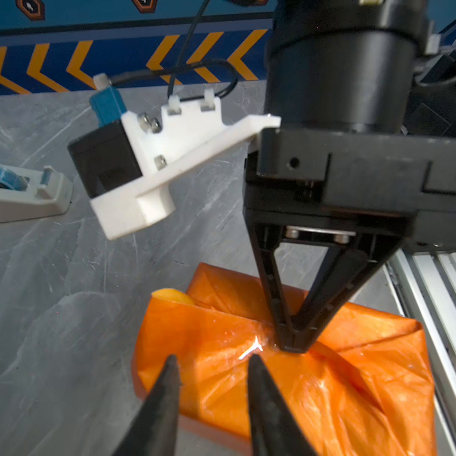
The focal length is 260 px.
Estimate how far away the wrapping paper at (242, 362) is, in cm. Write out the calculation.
True span ~ 15.0 cm
Opposite edges: (139, 334), (433, 414)
Span in the image = sqrt((433 - 139)**2 + (414 - 334)**2) = 305 px
Distance from the camera = focal length * true span / span in the image = 260 * 15.0 / 305 = 12.8 cm
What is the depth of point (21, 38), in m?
0.47
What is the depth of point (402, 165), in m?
0.08
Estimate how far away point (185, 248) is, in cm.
31.9
